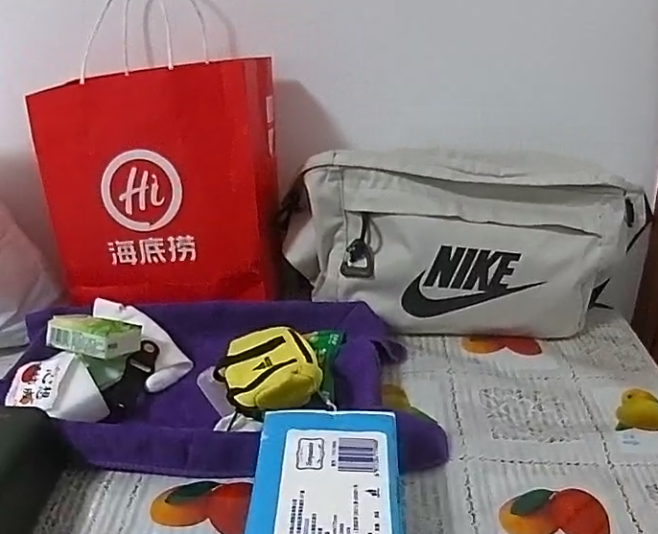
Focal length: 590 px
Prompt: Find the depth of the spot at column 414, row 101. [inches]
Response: 25.8 inches.

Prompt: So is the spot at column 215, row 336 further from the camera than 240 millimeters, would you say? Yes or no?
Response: Yes

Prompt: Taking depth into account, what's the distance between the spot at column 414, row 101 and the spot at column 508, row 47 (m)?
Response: ~0.128 meters

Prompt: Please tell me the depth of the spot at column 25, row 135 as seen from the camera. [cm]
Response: 65.6 centimeters or so.

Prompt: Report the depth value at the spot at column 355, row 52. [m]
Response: 0.634 meters or so.

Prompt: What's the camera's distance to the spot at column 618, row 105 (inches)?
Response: About 25.5 inches from the camera.

